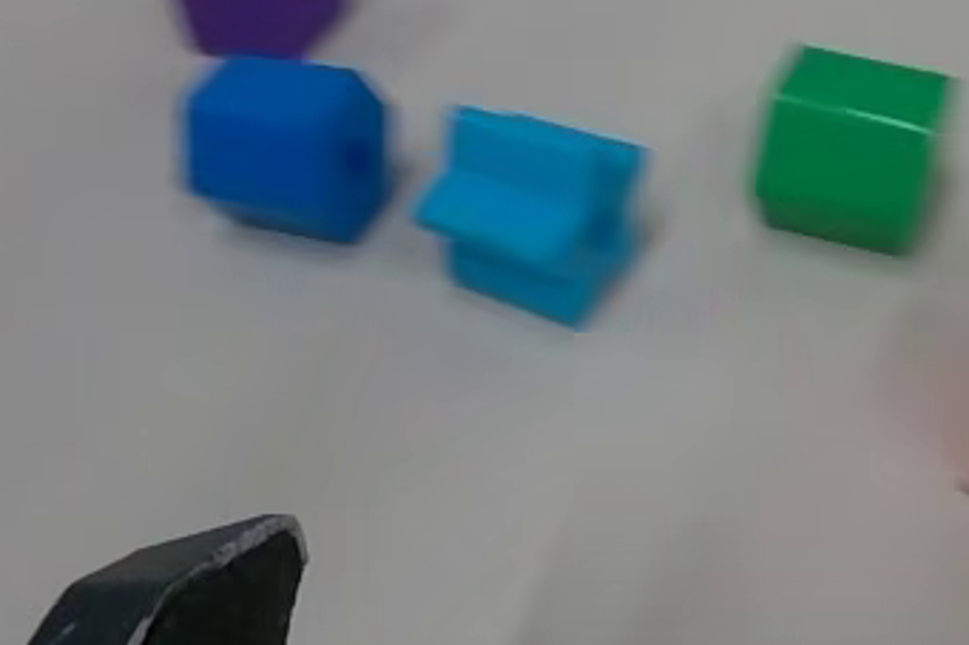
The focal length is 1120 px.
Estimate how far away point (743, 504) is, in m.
0.171
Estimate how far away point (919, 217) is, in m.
0.192
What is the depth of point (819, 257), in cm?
20.8
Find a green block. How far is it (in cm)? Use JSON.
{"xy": [848, 154], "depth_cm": 18.6}
